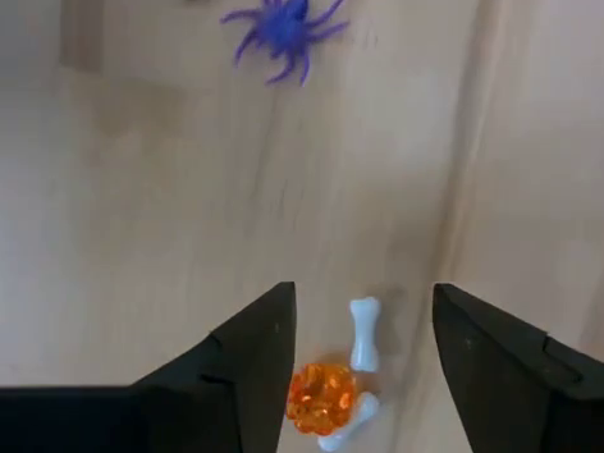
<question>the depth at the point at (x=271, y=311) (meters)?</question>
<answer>0.086 meters.</answer>
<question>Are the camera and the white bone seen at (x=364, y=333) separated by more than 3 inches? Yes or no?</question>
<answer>Yes.</answer>
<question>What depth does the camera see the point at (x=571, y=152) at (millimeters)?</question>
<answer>121 millimeters.</answer>
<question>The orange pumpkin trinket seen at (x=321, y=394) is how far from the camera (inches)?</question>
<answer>5.2 inches.</answer>
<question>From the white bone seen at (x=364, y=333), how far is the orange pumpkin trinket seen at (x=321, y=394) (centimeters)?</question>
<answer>2.4 centimeters.</answer>
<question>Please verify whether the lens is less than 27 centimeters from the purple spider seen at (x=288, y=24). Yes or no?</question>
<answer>Yes.</answer>
